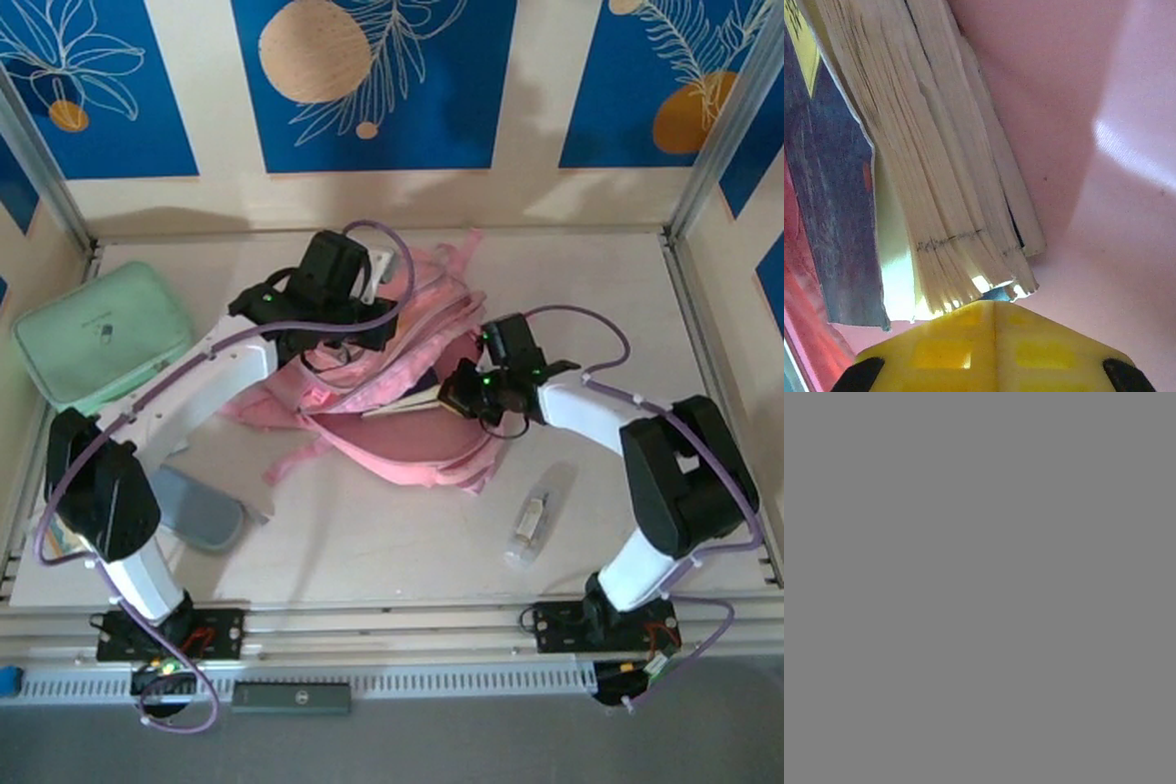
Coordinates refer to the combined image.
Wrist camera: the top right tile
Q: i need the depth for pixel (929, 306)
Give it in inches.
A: 4.1 inches
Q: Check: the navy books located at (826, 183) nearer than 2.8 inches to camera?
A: nope
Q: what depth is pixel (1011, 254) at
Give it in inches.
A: 4.6 inches
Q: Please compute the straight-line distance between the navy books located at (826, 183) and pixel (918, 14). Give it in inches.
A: 3.1 inches
